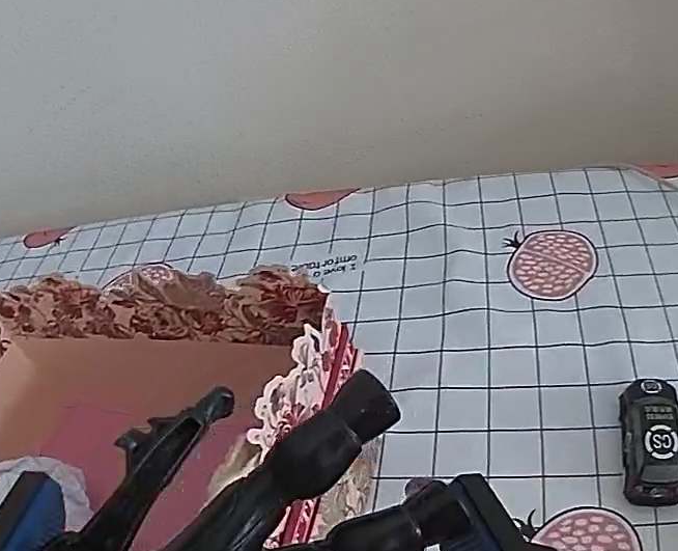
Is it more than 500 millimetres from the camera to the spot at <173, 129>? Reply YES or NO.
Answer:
YES
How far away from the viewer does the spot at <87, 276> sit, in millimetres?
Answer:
540 millimetres
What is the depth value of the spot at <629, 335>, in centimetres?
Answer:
36 centimetres
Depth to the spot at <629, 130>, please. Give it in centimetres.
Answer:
52 centimetres
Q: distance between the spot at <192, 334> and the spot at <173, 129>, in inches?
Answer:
13 inches
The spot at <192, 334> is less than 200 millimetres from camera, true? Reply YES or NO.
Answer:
NO
